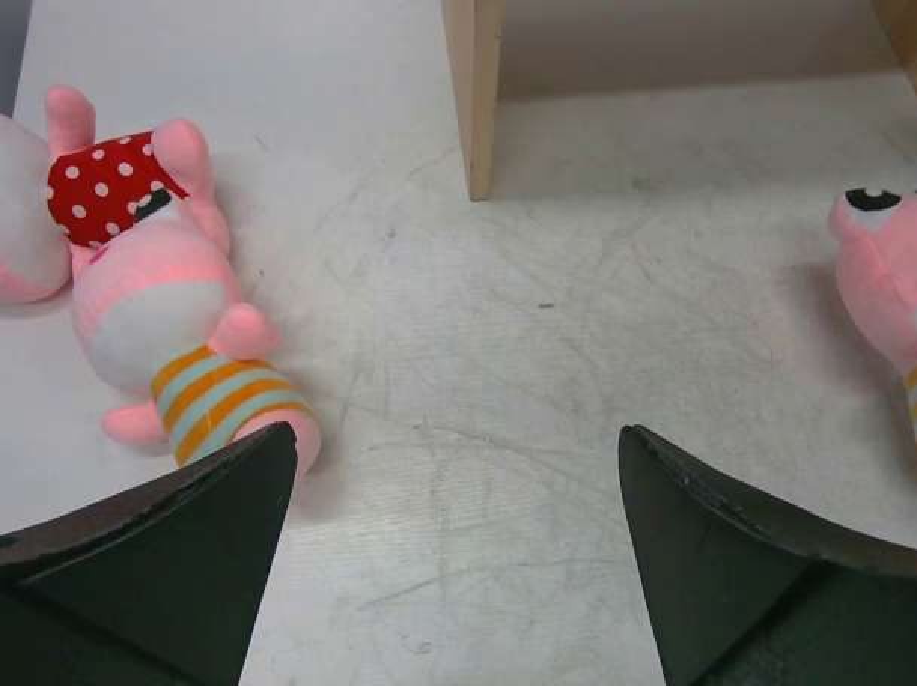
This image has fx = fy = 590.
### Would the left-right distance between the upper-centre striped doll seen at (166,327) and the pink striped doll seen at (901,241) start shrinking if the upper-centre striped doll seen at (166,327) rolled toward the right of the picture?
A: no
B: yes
B

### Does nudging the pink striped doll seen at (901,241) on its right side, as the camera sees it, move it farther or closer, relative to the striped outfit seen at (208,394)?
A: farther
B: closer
B

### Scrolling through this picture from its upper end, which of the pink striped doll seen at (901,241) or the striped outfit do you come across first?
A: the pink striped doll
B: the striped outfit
A

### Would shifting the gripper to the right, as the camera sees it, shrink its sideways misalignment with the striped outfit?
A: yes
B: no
B

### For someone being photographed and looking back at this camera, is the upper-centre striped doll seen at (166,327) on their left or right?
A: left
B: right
B

